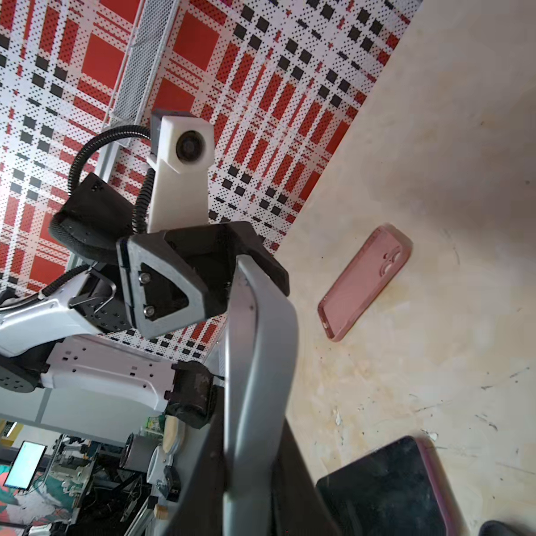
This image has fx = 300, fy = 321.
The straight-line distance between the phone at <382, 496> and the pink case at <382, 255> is 23.9 cm.
